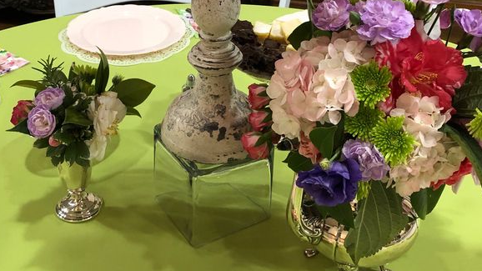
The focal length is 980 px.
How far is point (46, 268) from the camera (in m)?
1.18
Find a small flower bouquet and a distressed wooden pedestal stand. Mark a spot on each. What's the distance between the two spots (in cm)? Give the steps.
Small flower bouquet: pixel (76, 111), depth ≈ 121.3 cm
Distressed wooden pedestal stand: pixel (213, 87), depth ≈ 126.4 cm
Offset across the image ≈ 17.1 cm
Depth offset = 126.4 − 121.3 = 5.1 cm
Total distance = √(offset across the image² + depth offset²) = √(17.1² + 5.1²) = 17.8 cm
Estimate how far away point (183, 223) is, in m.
1.27
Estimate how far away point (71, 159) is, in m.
1.21
